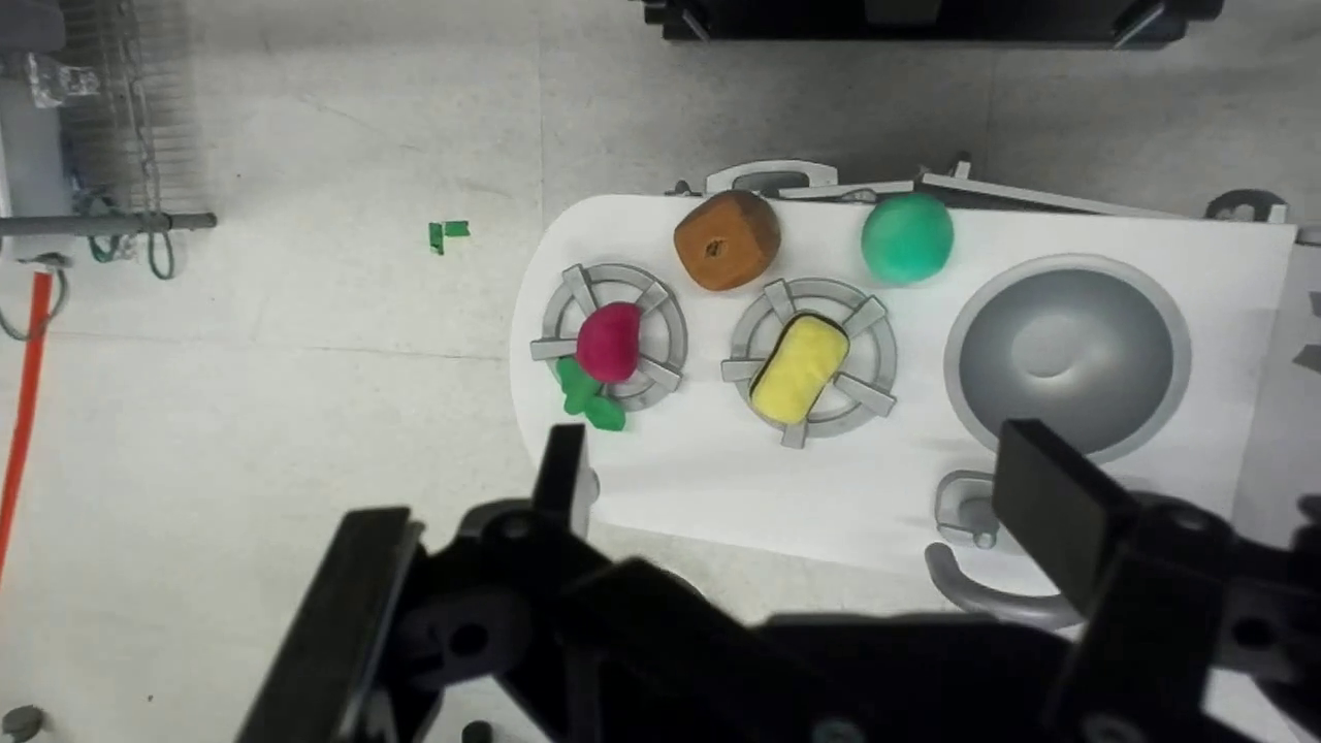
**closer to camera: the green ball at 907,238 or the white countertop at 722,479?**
green ball

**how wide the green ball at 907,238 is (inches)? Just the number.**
2.6

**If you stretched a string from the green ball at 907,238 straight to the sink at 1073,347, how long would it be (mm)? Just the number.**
157

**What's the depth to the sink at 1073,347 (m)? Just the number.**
0.575

